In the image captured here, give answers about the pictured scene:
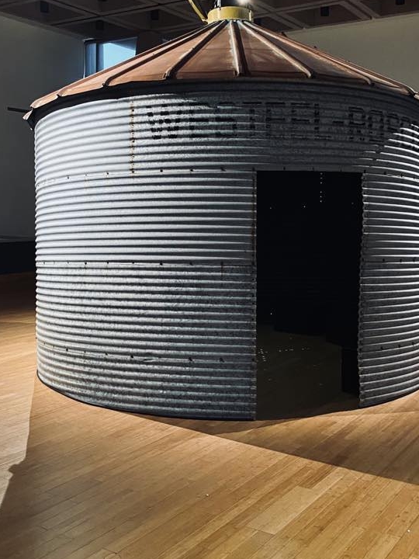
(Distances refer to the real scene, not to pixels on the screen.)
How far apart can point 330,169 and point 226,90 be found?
815 millimetres

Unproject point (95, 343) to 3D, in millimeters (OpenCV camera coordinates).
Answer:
(-748, 417, 4575)

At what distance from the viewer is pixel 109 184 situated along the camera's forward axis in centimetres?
446

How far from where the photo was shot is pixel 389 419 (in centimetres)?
433

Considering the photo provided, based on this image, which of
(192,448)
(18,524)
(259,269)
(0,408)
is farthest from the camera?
(259,269)

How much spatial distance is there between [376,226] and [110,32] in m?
10.5

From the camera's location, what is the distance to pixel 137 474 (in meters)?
3.45

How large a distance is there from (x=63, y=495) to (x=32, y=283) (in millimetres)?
9884

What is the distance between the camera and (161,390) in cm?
435

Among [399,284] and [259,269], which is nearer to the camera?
[399,284]

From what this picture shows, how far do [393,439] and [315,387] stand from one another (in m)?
1.26

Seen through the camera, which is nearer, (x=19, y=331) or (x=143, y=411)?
(x=143, y=411)

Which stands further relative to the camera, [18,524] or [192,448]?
[192,448]

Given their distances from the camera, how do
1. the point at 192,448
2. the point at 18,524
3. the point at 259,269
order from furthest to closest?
the point at 259,269 > the point at 192,448 > the point at 18,524

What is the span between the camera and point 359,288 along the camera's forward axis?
4491mm

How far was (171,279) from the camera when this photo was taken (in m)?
4.29

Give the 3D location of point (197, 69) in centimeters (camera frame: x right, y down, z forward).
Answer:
(-7, -128, 418)

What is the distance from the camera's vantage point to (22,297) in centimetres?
1058

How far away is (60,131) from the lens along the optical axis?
4806 mm

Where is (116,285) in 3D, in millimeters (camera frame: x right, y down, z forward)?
(-592, 36, 4453)

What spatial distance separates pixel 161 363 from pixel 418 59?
9168 mm

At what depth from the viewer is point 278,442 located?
3907 millimetres

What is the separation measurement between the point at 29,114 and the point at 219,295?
7.16 feet
